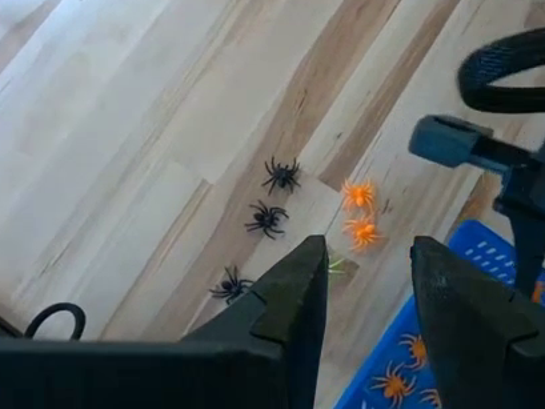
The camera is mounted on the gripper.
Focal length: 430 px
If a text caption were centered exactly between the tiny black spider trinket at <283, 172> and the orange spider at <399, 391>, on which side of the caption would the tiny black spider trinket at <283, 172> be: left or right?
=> left
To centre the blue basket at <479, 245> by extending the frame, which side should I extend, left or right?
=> right
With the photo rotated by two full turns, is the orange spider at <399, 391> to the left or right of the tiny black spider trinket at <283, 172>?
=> right
